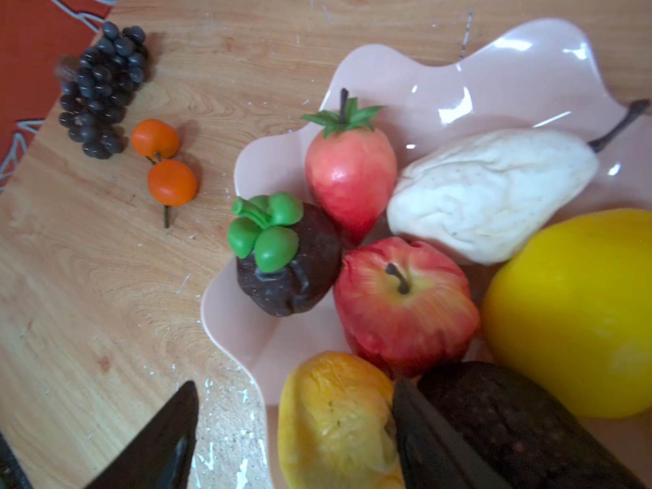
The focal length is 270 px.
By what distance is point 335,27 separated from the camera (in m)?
0.28

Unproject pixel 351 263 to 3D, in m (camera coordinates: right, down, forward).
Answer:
(0.012, 0.009, 0.146)

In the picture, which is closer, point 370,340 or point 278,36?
point 370,340

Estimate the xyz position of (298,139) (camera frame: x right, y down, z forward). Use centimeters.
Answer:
(-2.0, -6.9, 18.9)

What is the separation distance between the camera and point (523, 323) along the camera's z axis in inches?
4.91

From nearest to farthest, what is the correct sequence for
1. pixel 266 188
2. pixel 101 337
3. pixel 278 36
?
1. pixel 266 188
2. pixel 101 337
3. pixel 278 36

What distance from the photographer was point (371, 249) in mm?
149

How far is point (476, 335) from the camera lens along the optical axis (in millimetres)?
148

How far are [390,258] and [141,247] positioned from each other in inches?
10.15

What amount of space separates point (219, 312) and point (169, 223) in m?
0.16

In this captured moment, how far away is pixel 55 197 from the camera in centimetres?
32.3

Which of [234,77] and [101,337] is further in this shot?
[234,77]

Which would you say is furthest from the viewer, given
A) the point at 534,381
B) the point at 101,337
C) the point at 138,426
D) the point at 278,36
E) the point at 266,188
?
the point at 278,36

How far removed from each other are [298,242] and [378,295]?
0.145 feet

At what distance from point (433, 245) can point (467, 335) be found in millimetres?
43

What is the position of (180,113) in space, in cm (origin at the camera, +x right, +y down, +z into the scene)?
(-17.2, -14.5, 30.2)

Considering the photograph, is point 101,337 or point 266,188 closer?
point 266,188

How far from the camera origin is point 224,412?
207 millimetres

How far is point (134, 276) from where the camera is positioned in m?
0.26

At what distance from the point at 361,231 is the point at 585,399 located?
0.364 ft

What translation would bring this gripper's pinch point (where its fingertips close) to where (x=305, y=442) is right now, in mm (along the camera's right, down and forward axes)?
(4, 22, 9)

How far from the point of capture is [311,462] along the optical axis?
0.331 ft

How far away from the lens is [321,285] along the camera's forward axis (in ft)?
0.46

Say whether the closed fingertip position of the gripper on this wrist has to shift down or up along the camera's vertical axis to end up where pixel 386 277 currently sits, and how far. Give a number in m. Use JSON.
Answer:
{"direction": "up", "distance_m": 0.033}

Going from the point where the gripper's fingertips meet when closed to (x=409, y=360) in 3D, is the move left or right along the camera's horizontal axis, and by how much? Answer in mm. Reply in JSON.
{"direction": "right", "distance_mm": 47}

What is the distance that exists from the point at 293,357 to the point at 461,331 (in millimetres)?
96

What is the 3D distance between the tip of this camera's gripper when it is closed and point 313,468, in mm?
28
